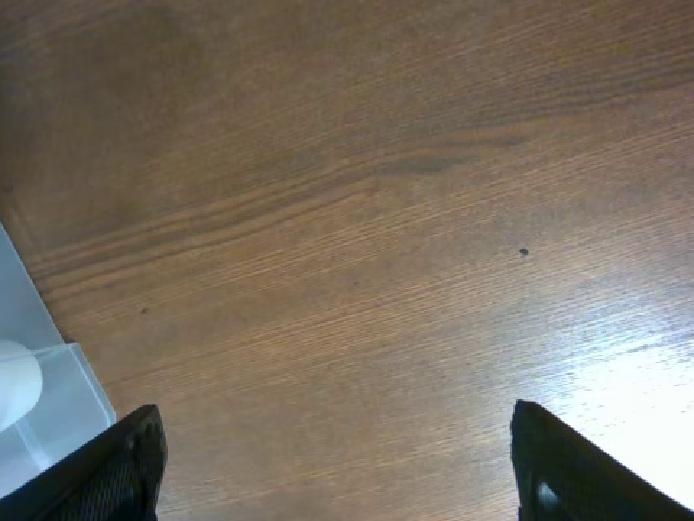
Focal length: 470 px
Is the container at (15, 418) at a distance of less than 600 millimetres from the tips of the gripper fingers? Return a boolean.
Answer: True
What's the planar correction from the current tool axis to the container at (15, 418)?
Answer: Left 213 millimetres, then down 159 millimetres
